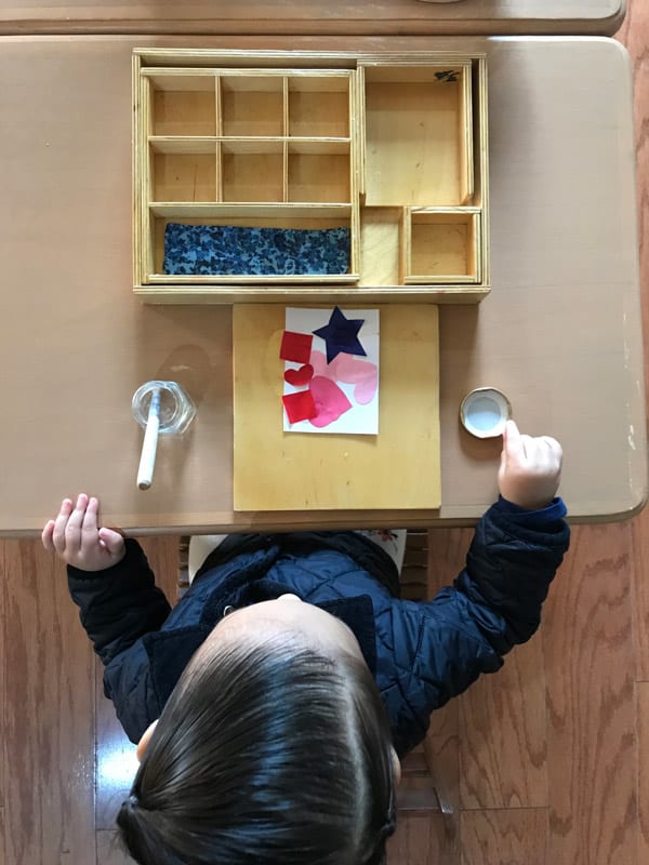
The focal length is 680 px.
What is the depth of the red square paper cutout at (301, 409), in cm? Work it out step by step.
Edge pixels: (284, 410), (315, 403)
Real span ~ 3.6 cm
Span in the image = sqrt((315 - 284)**2 + (410 - 403)**2) = 32 px
Depth = focal length * real span / span in the image = 680 * 3.6 / 32 = 76.5 cm
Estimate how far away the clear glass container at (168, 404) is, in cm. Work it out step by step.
Edge pixels: (131, 409), (194, 409)
Real span ~ 7.1 cm
Span in the image = 194 - 131 = 63 px
Depth = focal length * real span / span in the image = 680 * 7.1 / 63 = 76.6 cm
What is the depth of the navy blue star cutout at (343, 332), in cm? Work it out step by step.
Edge pixels: (335, 307), (335, 358)
Real span ~ 5.8 cm
Span in the image = 358 - 307 = 51 px
Depth = focal length * real span / span in the image = 680 * 5.8 / 51 = 77.3 cm
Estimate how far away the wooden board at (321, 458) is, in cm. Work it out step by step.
Edge pixels: (232, 405), (439, 405)
Real span ~ 23.4 cm
Span in the image = 439 - 232 = 207 px
Depth = focal length * real span / span in the image = 680 * 23.4 / 207 = 76.9 cm
